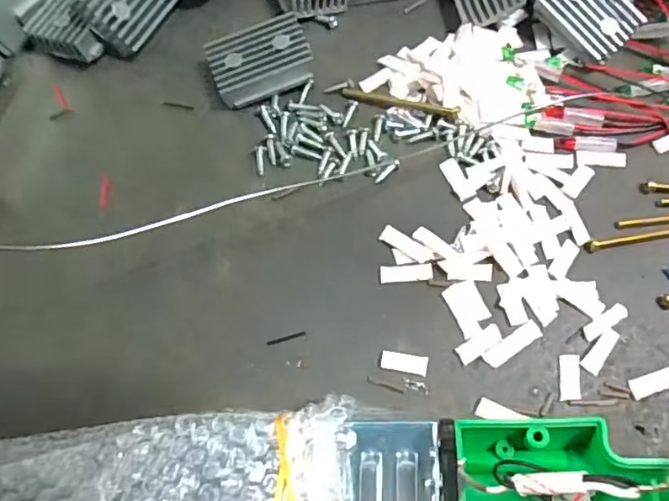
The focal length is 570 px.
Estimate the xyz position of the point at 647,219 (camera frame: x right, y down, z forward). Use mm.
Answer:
(137, -13, 235)

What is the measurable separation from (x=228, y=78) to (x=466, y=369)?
166 mm

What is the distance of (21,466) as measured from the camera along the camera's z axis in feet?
0.67

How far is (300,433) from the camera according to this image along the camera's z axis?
0.19 meters

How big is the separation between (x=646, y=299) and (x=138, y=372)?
0.21m

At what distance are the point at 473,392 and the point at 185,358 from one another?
113 millimetres

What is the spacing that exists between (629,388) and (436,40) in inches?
7.28

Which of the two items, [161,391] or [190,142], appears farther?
[190,142]

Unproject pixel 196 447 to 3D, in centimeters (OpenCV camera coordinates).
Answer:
(-4.4, 6.4, 19.3)

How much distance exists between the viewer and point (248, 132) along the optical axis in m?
0.27

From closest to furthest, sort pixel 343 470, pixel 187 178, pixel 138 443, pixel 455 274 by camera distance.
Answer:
pixel 343 470
pixel 138 443
pixel 455 274
pixel 187 178

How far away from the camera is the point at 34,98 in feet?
0.95

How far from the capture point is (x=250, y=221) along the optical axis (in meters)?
0.25

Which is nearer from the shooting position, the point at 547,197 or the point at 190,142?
the point at 547,197

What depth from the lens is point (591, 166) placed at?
0.808 ft

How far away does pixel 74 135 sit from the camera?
0.912 feet

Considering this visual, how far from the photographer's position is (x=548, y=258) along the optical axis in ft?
0.75

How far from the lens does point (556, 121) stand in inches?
9.99

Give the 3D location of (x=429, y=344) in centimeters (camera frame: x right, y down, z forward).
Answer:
(3.8, 3.7, 22.1)

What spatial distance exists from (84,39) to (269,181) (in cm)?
11.3

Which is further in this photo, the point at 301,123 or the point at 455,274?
the point at 301,123

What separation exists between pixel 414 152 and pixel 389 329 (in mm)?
84

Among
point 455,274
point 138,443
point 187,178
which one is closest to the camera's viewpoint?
point 138,443
